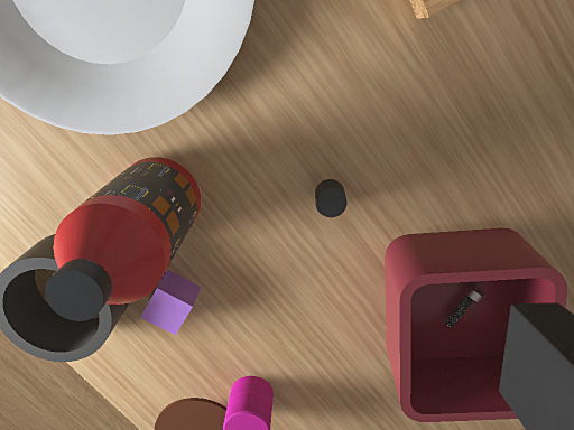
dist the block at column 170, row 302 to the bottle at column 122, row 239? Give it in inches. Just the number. 5.2
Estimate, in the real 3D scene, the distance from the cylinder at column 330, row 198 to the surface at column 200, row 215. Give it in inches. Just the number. 4.3
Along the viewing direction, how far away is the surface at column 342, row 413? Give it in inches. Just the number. 18.4
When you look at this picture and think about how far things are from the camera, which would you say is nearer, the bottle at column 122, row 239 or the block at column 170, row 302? bottle
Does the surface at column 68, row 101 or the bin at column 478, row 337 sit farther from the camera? bin at column 478, row 337
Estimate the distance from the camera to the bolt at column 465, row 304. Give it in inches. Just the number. 15.9
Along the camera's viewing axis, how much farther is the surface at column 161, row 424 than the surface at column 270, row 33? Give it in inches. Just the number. 5.1
